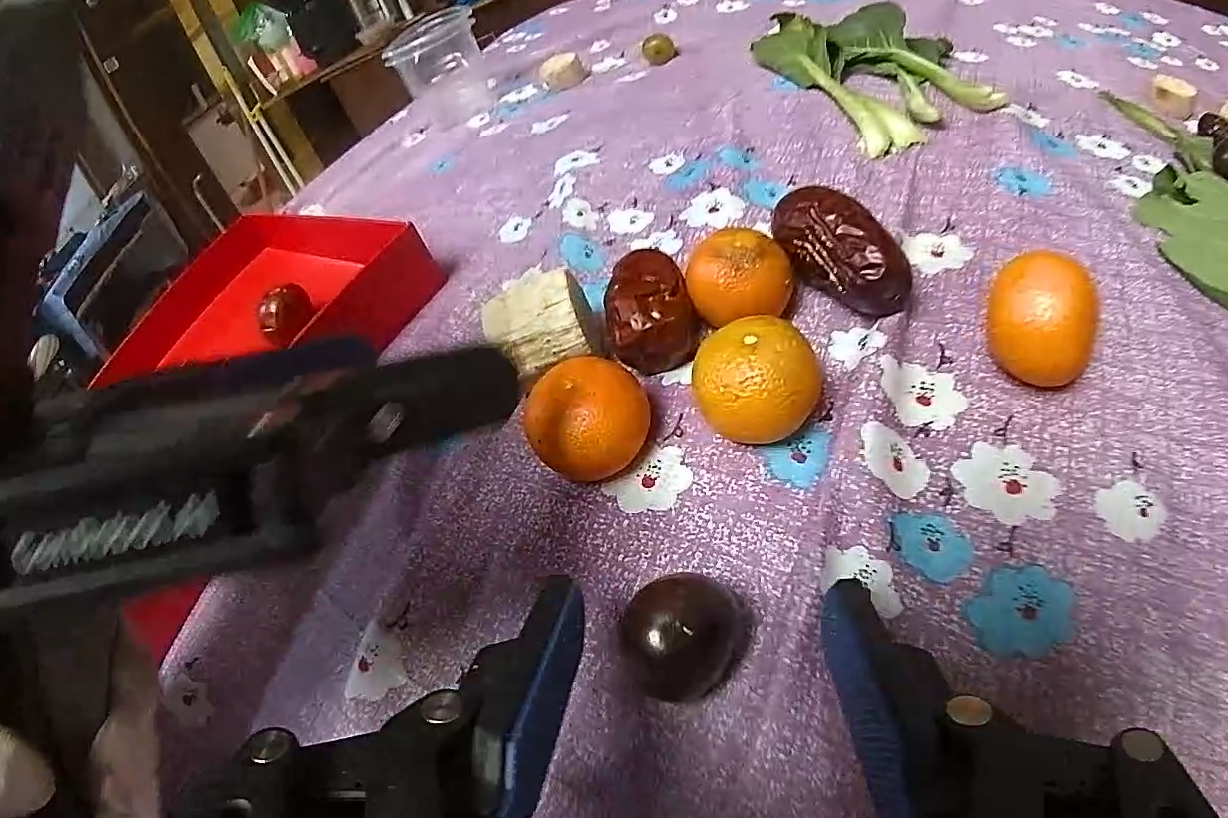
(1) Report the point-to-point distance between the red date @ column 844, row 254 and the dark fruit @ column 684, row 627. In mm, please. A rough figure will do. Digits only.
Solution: 112
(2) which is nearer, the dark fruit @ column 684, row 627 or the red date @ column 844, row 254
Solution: dark fruit
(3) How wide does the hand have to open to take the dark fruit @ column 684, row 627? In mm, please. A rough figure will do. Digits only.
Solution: 25
